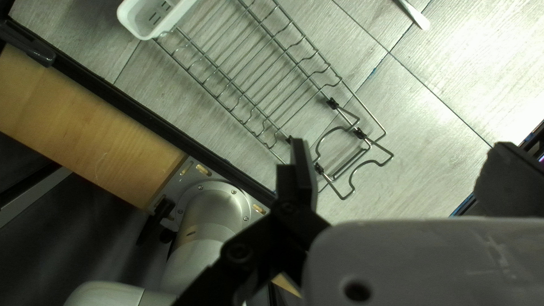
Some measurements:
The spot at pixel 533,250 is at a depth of 7 cm.
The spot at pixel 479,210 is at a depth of 58 cm.
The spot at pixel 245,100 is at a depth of 48 cm.
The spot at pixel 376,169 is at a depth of 54 cm.
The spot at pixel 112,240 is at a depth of 72 cm.
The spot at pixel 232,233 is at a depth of 40 cm.
